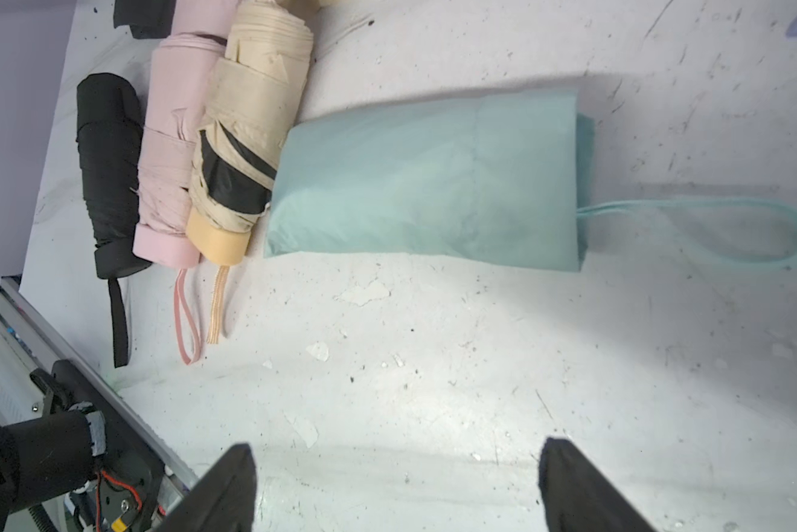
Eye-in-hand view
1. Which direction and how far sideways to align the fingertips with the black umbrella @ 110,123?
9.9 inches left
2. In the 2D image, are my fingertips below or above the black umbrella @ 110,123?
below
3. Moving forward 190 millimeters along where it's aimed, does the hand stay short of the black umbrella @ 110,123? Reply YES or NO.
YES
